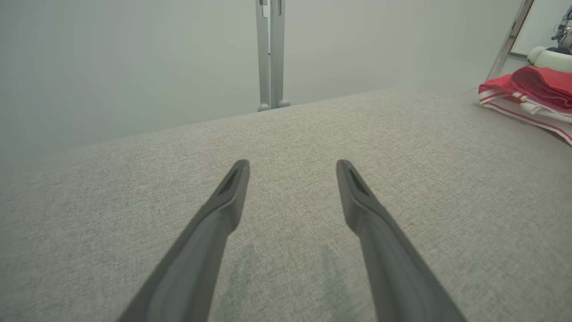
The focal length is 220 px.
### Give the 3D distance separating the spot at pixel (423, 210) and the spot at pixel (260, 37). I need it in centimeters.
55.4 centimeters

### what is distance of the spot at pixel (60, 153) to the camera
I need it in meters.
0.229 meters

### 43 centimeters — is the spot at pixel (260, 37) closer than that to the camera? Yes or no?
no

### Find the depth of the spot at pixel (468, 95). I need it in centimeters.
40.1 centimeters

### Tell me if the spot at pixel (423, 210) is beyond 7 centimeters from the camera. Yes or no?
yes

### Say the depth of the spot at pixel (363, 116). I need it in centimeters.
29.8 centimeters

